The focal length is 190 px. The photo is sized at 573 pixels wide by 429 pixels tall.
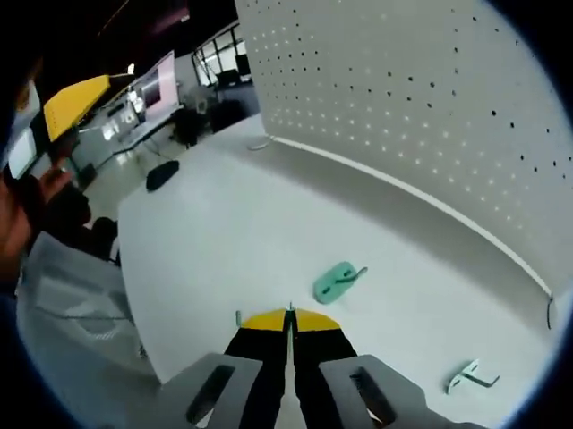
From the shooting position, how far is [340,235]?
202mm

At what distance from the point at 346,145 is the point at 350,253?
0.17 metres

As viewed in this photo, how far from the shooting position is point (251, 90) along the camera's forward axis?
5.880ft

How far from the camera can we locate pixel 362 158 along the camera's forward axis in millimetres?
260

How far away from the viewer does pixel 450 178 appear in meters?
0.17

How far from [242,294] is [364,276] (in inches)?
4.73

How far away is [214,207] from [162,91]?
2.193 feet

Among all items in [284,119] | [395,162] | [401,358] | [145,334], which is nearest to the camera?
[401,358]

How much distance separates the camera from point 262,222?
232 millimetres

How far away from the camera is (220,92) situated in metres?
2.08

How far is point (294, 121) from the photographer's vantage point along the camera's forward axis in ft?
1.02

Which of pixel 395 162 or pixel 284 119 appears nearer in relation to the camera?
pixel 395 162

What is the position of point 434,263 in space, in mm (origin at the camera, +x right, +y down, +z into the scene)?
(155, 45, 156)

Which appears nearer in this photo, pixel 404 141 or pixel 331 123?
pixel 404 141

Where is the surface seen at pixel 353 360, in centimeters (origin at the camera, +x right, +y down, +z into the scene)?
(2.3, 5.1, 5.3)

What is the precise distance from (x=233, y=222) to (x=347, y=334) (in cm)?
18.8

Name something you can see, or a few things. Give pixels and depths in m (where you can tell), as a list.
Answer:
- paler hook [471,375]
- thin cable [260,142]
- green hook assembly [336,281]: 0.163 m
- pegboard [430,116]: 0.143 m
- table [224,242]: 0.220 m

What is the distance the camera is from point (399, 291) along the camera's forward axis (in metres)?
0.15
